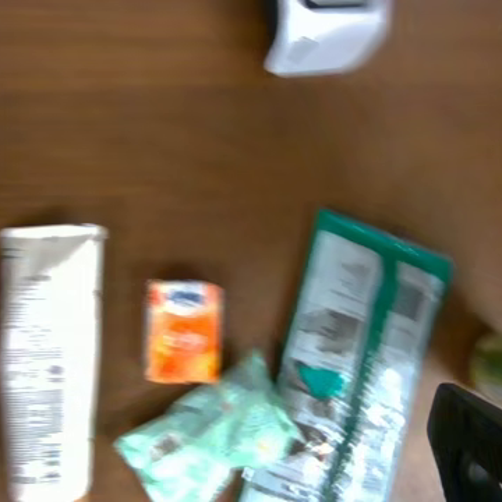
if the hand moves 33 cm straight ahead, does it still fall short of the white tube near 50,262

Nope.

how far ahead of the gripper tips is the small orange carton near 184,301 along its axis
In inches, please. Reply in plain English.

Counting only the direction the gripper points, the small orange carton near 184,301 is ahead of the jaw tips by 8.7 in.

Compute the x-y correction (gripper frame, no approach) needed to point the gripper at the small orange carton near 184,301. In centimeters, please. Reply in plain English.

The alignment correction needed for the small orange carton near 184,301 in gripper coordinates is 1.8 cm to the left and 11.2 cm down.

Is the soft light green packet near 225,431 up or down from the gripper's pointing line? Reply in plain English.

For pointing at the soft light green packet near 225,431, the required vertical shift in the gripper's frame is down.

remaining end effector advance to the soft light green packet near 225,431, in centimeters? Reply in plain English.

Moving straight along its axis, the tool tip reaches the level of the soft light green packet near 225,431 after 17.2 cm.

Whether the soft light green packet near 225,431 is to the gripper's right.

Yep.

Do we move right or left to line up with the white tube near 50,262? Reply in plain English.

To bring the tool in line with the white tube near 50,262, nudge it left.

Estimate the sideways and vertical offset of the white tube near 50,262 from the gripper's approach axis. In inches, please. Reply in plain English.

The alignment correction needed for the white tube near 50,262 in the gripper frame is 4.4 in to the left and 2.9 in down.

